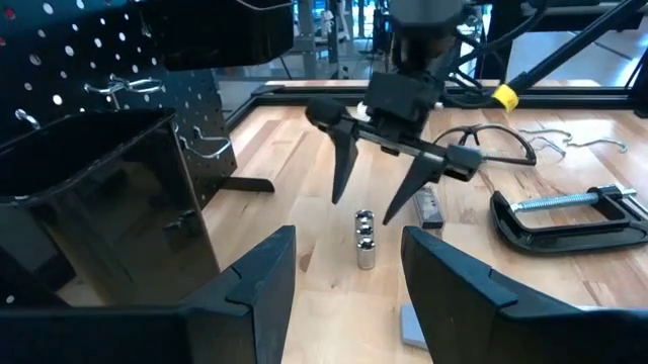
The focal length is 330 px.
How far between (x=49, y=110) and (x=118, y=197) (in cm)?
11.1

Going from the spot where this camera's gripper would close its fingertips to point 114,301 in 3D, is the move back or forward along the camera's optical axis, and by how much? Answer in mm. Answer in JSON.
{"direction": "forward", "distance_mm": 55}

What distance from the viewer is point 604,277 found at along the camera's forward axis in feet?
0.96

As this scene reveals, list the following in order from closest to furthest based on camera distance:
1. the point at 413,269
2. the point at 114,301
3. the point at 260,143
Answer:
the point at 413,269
the point at 114,301
the point at 260,143

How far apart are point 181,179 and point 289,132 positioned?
0.41 meters

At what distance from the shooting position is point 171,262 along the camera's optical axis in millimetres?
199

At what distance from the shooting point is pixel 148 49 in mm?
292

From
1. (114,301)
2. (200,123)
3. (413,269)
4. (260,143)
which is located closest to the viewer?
(413,269)

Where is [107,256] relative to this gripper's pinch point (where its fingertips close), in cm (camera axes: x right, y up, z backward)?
(-11.4, -1.5, -4.5)

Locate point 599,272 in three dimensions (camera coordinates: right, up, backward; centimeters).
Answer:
(24.9, -8.0, -29.6)

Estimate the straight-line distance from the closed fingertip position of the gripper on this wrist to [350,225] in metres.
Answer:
0.27

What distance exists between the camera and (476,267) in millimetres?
76

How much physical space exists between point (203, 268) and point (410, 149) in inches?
8.77

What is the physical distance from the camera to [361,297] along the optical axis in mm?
293

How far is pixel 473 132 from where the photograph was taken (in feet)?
1.55

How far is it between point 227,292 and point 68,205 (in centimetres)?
11.1

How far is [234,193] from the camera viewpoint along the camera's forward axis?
0.45 meters

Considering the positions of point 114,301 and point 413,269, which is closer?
point 413,269

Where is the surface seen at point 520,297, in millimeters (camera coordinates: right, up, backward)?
(37, -22, -63)

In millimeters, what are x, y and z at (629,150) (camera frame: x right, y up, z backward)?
(436, 51, -468)

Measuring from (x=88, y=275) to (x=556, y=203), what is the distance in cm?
42.2

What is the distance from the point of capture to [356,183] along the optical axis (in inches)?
17.53

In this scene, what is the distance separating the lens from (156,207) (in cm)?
18.3

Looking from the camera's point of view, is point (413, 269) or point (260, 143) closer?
point (413, 269)

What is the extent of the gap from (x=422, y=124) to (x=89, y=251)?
0.928 ft

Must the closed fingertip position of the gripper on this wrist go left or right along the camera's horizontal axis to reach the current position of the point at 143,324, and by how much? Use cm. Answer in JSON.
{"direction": "left", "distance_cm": 3.0}

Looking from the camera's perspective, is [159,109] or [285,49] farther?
[285,49]
